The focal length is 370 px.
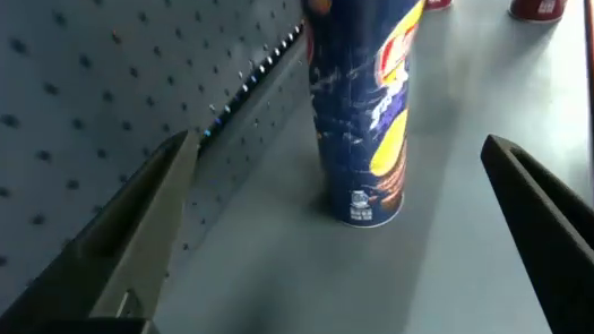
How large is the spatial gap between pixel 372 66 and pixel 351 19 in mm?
27

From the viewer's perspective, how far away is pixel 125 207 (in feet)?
0.298

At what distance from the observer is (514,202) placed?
10.1 cm

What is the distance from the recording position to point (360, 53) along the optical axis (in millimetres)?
177

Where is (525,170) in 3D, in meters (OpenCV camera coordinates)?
(0.063, 0.001, 0.099)

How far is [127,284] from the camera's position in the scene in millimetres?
78

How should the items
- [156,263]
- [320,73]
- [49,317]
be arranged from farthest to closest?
1. [320,73]
2. [156,263]
3. [49,317]

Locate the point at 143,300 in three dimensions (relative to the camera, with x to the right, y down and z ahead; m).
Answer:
(-0.034, 0.030, 0.084)

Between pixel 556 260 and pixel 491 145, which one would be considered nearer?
pixel 556 260

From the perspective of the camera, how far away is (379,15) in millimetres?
161

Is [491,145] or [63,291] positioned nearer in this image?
[63,291]

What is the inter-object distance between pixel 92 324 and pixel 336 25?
0.492 ft

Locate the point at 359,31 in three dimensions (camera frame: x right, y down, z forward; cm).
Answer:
(2.9, -6.2, 16.7)

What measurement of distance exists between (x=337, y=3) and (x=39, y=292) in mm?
147

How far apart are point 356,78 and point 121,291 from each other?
0.487 feet

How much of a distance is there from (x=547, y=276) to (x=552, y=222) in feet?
0.047

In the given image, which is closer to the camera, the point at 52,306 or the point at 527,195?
the point at 52,306

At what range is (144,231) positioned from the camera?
0.086m

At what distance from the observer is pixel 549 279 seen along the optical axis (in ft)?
0.284

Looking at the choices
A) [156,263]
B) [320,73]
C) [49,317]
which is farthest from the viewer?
[320,73]

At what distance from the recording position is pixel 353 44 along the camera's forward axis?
174 mm

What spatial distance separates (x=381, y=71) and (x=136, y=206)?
5.44 inches

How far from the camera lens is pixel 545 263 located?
8.8cm
